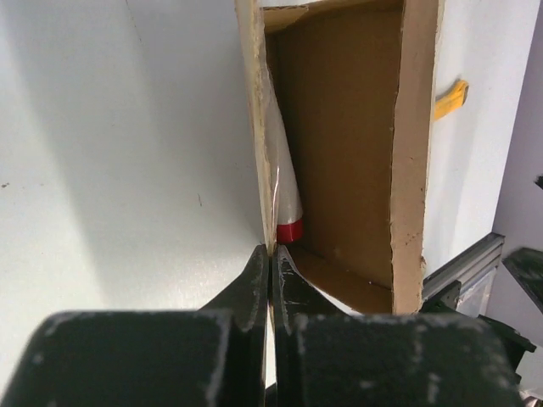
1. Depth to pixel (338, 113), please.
0.237 m
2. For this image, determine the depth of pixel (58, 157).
0.186 m
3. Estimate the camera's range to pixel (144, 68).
0.201 m
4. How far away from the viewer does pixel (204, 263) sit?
0.266 m
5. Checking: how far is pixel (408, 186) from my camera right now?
0.183 m
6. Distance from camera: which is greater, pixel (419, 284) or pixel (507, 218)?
Pixel (507, 218)
